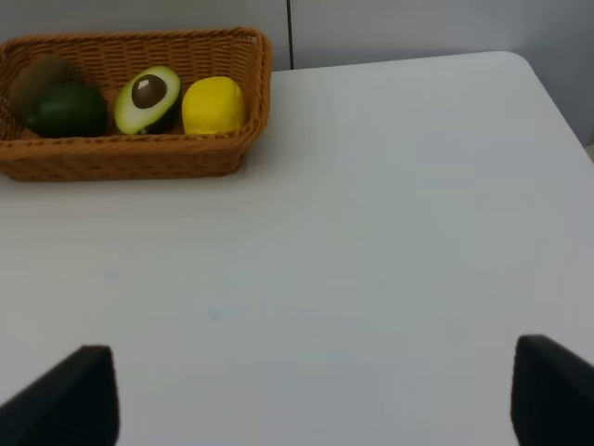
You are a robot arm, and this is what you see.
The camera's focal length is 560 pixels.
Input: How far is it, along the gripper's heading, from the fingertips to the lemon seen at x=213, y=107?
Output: 41.0 cm
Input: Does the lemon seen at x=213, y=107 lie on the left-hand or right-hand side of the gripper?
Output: left
